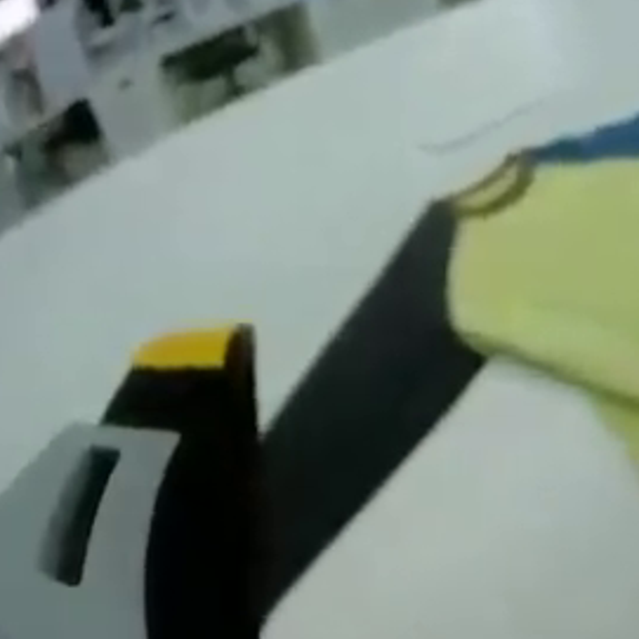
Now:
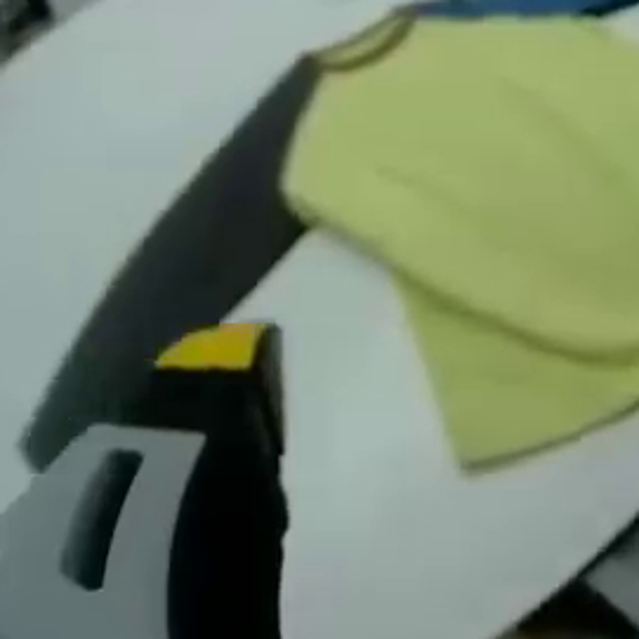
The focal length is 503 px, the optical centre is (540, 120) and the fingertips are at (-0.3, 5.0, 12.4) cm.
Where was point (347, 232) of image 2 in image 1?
[526, 358]
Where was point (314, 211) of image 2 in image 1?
[490, 343]
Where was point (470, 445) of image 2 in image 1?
out of view
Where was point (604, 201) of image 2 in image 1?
out of view
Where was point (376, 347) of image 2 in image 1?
[576, 448]
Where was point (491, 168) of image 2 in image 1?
out of view
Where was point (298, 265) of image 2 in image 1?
[484, 388]
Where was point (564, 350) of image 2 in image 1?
out of view
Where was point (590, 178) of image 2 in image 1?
out of view
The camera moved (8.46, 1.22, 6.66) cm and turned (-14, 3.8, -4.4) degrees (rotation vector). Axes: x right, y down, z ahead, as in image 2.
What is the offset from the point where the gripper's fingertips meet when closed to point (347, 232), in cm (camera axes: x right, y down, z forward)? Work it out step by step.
Same point in image 1: (526, 358)
Lens distortion: too large to triangulate
Depth ≈ 30.9 cm
Right of the camera ≈ -12.8 cm
Down from the camera ≈ 7.4 cm
Offset = (right, down, depth) - fingertips = (-12.8, 7.4, 30.9) - (-0.3, 5.0, 12.4) = (-12.5, 2.4, 18.5) cm
Between the fingers? no
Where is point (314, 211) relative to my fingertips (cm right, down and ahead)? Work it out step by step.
Same point in image 1: (490, 343)
Lens distortion: too large to triangulate
Depth ≈ 32.4 cm
Right of the camera ≈ -15.9 cm
Down from the camera ≈ 6.4 cm
Offset = (right, down, depth) - fingertips = (-15.9, 6.4, 32.4) - (-0.3, 5.0, 12.4) = (-15.6, 1.4, 20.0) cm
Between the fingers? no
